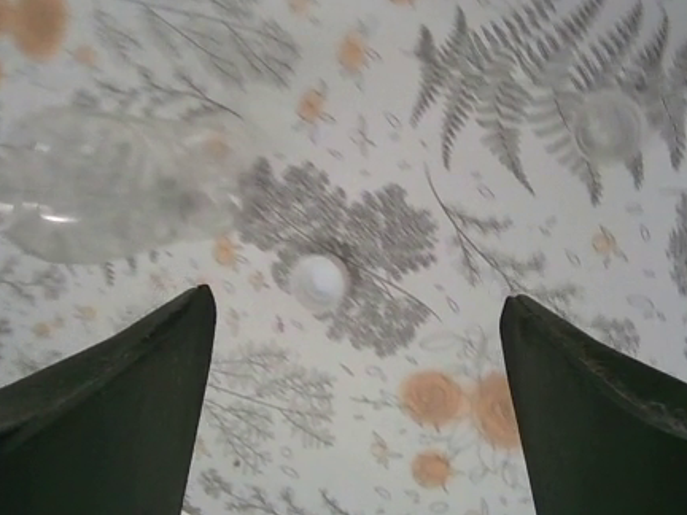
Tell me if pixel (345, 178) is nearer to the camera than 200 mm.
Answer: No
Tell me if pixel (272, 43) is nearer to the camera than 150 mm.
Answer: No
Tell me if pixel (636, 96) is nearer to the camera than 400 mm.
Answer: Yes
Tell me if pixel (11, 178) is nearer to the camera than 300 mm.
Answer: No
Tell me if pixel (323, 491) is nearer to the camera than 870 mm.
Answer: Yes
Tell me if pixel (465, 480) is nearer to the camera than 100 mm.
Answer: No
